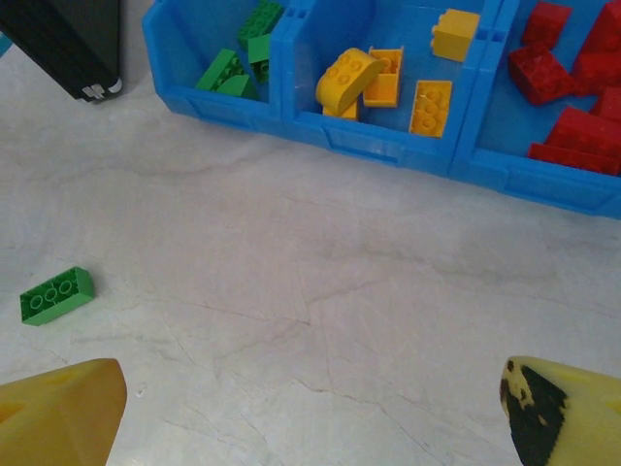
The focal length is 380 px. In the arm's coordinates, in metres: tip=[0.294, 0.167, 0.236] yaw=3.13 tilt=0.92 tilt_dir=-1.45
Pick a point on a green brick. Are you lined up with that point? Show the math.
Green brick: at (56, 295)
Spot straight below the gripper: (363, 403)
Offset right in the picture ≈ -0.285 m
Offset up in the picture ≈ 0.100 m
Picture right, in the arm's axes = (cos(yaw), sin(yaw)) = (cos(3.13), sin(3.13)) = (-1.000, 0.012)
Picture up, in the arm's axes = (-sin(yaw), cos(yaw)) = (-0.012, -1.000)
Move = offset right × picture right + offset up × picture up = -0.285 × (-1.000, 0.012) + 0.100 × (-0.012, -1.000) = (0.284, -0.103) m
Goal = tip + move = (0.294, 0.167) + (0.284, -0.103) = (0.578, 0.064) m
Length of the move = √(0.284² + (-0.103)²) = 0.302 m
Lined up (within 0.02 m)? 0.302 ≥ 0.02, so no
